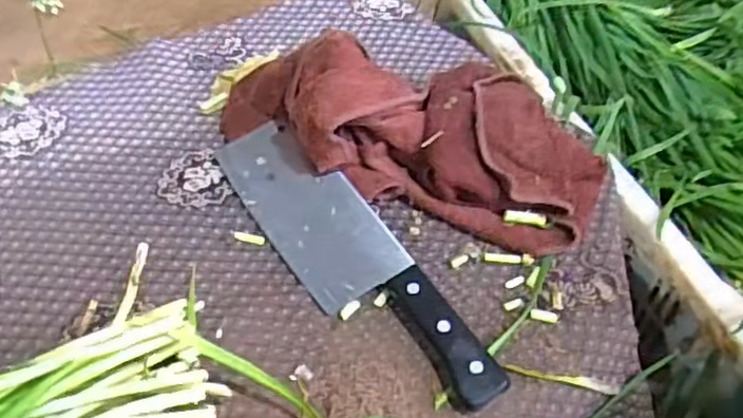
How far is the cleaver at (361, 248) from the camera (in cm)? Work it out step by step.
Opposite edges: (246, 135), (470, 410)
Actual span ≈ 23.7 cm
Span in the image = sqrt((470 - 246)^2 + (410 - 135)^2) = 355 px
Focal length ≈ 680 px
Distance = focal length * actual span / span in the image = 680 * 23.7 / 355 = 45.4 cm
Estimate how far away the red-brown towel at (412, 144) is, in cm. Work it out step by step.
Opposite edges: (236, 83), (595, 210)
Actual span ≈ 27.8 cm
Span in the image = sqrt((595 - 236)^2 + (210 - 83)^2) = 381 px
Distance = focal length * actual span / span in the image = 680 * 27.8 / 381 = 49.6 cm
